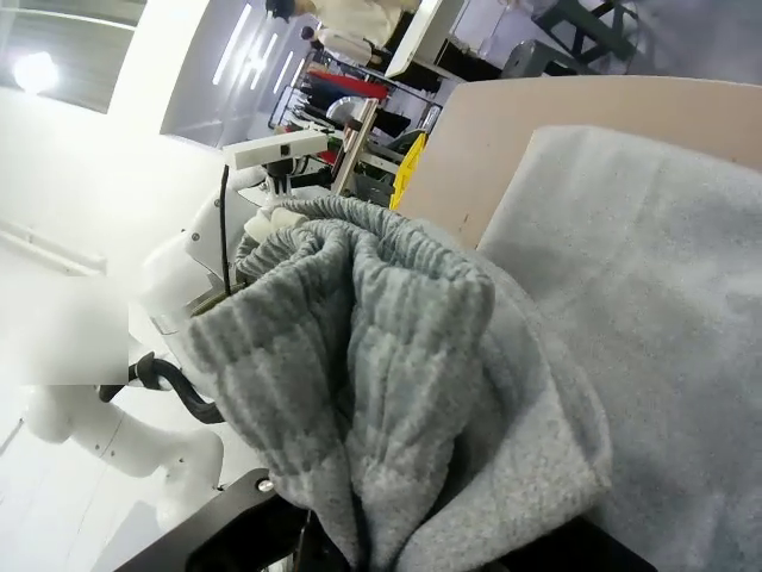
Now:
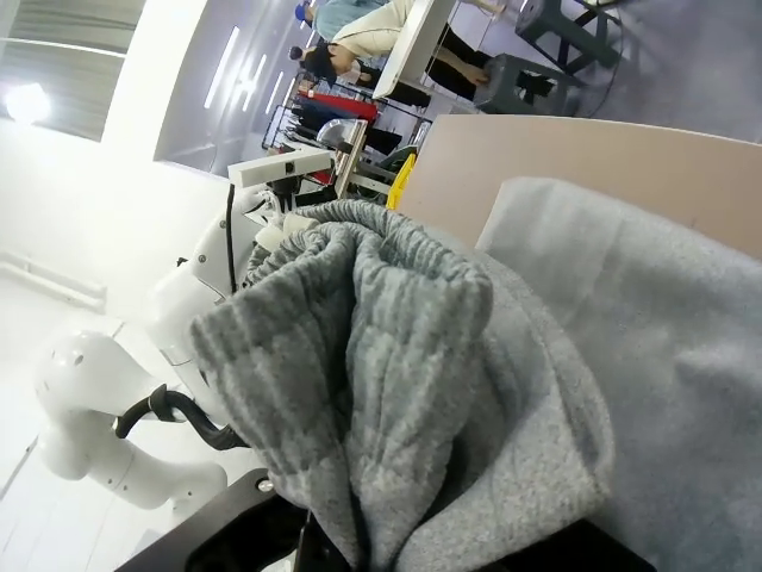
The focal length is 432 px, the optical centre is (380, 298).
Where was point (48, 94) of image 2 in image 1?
[56, 65]
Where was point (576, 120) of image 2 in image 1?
[606, 78]
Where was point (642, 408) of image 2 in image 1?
[692, 340]
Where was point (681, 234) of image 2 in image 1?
[723, 169]
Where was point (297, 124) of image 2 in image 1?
[305, 103]
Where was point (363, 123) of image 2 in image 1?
[374, 101]
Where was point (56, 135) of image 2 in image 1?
[62, 106]
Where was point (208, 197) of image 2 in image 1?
[213, 172]
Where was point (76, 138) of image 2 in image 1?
[83, 110]
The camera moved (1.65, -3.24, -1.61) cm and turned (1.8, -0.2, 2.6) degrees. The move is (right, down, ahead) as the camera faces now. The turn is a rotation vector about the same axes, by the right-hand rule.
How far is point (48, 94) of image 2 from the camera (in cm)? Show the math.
Same point in image 1: (56, 65)
Lens distortion: too large to triangulate
Estimated depth ≈ 314.3 cm
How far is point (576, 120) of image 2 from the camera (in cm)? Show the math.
Same point in image 1: (606, 78)
Lens distortion: too large to triangulate
Estimated depth ≈ 28.3 cm
